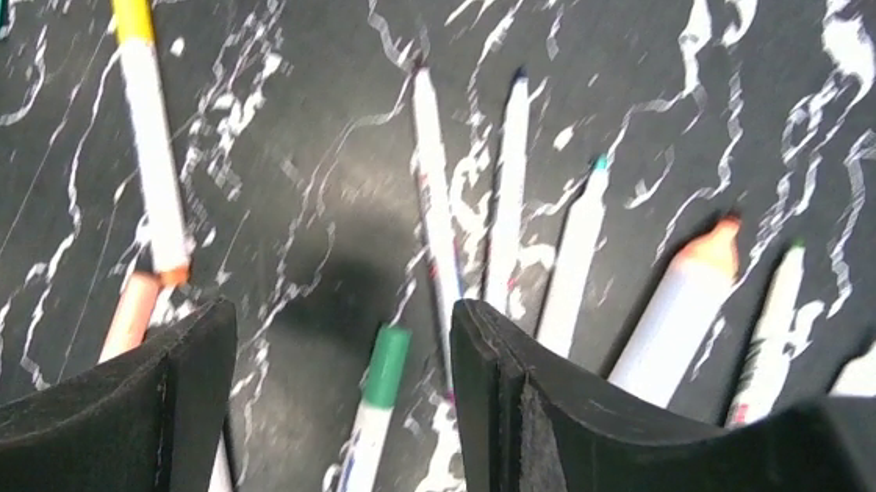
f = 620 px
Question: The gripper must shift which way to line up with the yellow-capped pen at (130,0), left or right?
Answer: left

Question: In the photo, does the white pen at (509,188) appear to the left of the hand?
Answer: no

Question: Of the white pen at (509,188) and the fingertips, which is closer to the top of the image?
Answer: the white pen at (509,188)

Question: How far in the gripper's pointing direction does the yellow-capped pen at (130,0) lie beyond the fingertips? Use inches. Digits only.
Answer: 5.3

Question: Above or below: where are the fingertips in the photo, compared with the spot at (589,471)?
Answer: above

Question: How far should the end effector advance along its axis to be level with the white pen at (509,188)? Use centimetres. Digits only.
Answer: 8.1

